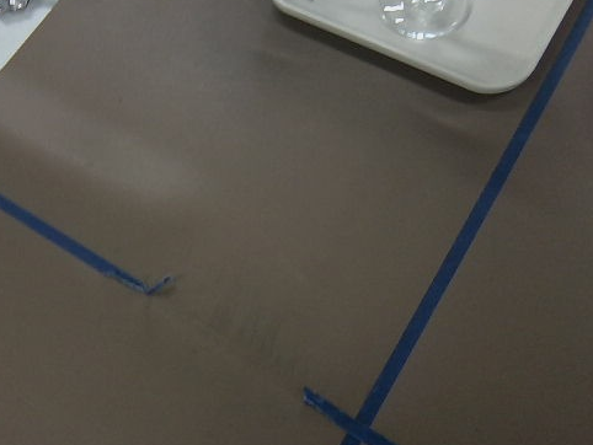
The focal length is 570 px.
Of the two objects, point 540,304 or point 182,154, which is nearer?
point 540,304

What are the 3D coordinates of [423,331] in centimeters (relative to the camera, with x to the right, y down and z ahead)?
(8.1, 7.0, 37.3)

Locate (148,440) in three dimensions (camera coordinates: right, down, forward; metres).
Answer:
(-0.095, 0.141, 0.363)

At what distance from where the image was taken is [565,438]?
0.34 m

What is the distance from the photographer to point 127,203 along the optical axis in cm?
42.3

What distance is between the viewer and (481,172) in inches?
15.98

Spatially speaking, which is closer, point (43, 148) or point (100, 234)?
point (100, 234)

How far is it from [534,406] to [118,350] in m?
0.27

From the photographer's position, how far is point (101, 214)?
1.383 feet

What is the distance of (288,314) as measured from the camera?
15.11 inches

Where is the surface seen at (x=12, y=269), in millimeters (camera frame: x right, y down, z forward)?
(-210, 35, 413)

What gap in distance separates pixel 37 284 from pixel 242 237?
0.15 meters

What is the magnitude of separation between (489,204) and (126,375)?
27.1 centimetres

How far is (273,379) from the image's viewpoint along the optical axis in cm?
37.0

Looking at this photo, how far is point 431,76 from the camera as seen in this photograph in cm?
43.5

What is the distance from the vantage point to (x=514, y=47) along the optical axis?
1.429 feet

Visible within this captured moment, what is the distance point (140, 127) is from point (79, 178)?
0.204 feet

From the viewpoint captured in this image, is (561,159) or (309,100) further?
(309,100)

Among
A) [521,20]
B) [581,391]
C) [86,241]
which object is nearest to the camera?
[581,391]

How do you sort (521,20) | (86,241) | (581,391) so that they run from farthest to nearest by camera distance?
(521,20) > (86,241) > (581,391)

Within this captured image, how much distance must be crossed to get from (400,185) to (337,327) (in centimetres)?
11.0

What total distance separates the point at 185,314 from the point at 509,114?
270mm

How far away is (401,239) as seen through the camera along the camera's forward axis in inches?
15.55
